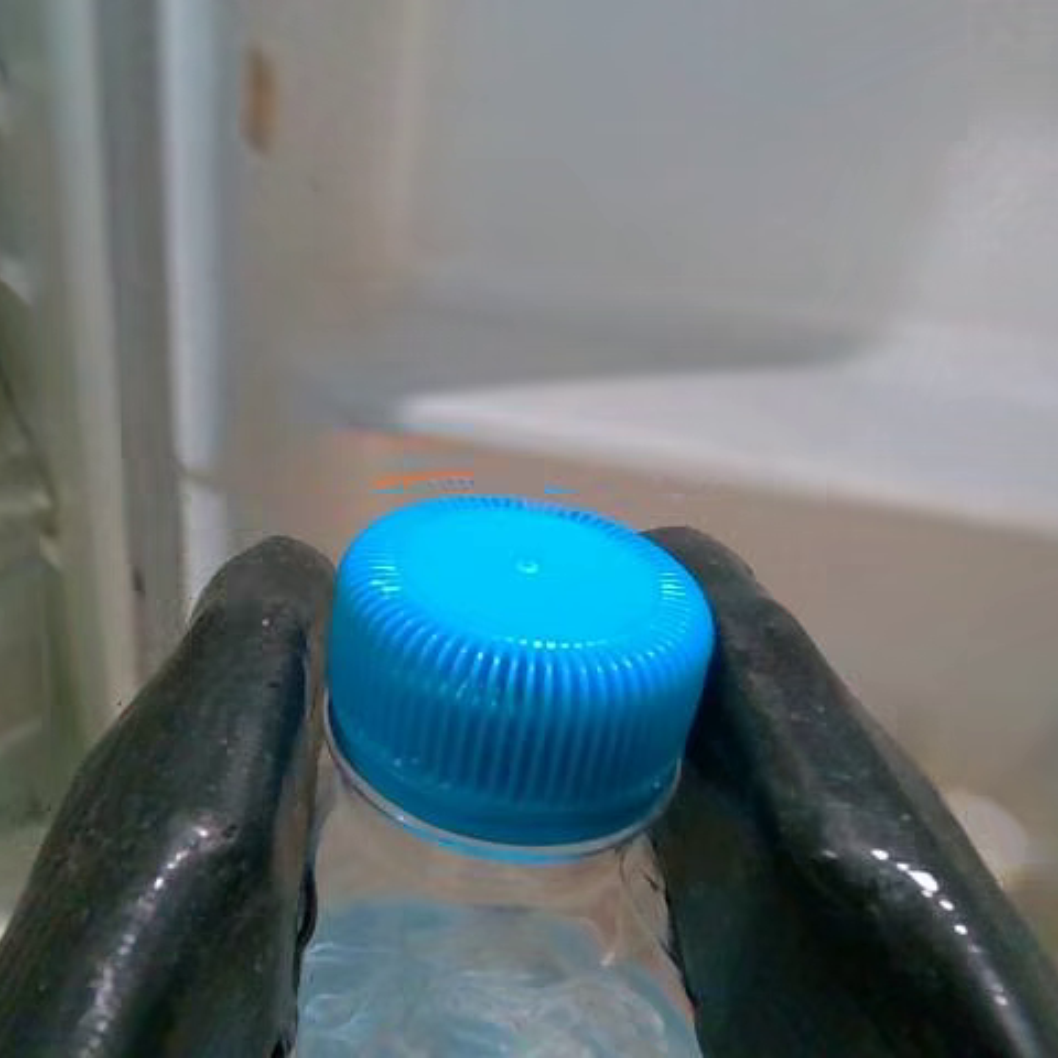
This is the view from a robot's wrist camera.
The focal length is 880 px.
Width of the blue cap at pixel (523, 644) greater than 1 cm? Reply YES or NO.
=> YES.
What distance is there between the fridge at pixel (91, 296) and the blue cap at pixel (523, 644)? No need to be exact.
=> Approximately 26 cm.
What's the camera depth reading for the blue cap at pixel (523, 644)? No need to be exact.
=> Approximately 6 cm.
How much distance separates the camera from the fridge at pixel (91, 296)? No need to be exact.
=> Approximately 29 cm.
